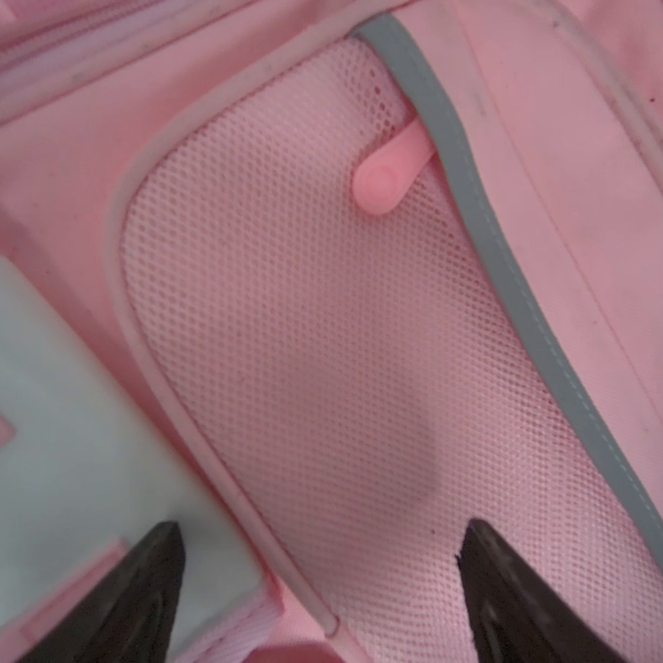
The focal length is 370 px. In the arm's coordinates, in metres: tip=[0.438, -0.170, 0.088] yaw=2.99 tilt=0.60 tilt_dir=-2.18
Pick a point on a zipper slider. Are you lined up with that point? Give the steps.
Zipper slider: pixel (384, 175)
Where the gripper would land if it went straight down: (315, 529)
Gap right in the picture ≈ 0.016 m
Gap up in the picture ≈ 0.089 m
Picture right, in the arm's axes = (cos(yaw), sin(yaw)) = (cos(2.99), sin(2.99)) = (-0.989, 0.151)
Picture up, in the arm's axes = (-sin(yaw), cos(yaw)) = (-0.151, -0.989)
Move = gap right * picture right + gap up * picture up = 0.016 * (-0.989, 0.151) + 0.089 * (-0.151, -0.989) = (-0.029, -0.086) m
Goal = tip + move = (0.438, -0.170) + (-0.029, -0.086) = (0.409, -0.256) m
Length of the move = sqrt((-0.029)^2 + (-0.086)^2) = 0.091 m
Lined up (within 0.02 m)? 0.091 >= 0.02, so no
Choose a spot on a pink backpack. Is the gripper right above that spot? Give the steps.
Pink backpack: pixel (321, 282)
Where the gripper would land if it went straight down: (315, 529)
Gap right in the picture ≈ 0.002 m
Gap up in the picture ≈ 0.063 m
Picture right, in the arm's axes = (cos(yaw), sin(yaw)) = (cos(2.99), sin(2.99)) = (-0.989, 0.151)
Picture up, in the arm's axes = (-sin(yaw), cos(yaw)) = (-0.151, -0.989)
Move = gap right * picture right + gap up * picture up = 0.002 * (-0.989, 0.151) + 0.063 * (-0.151, -0.989) = (-0.011, -0.062) m
Goal = tip + move = (0.438, -0.170) + (-0.011, -0.062) = (0.427, -0.232) m
Length of the move = sqrt((-0.011)^2 + (-0.062)^2) = 0.063 m
Lined up (within 0.02 m)? 0.063 >= 0.02, so no
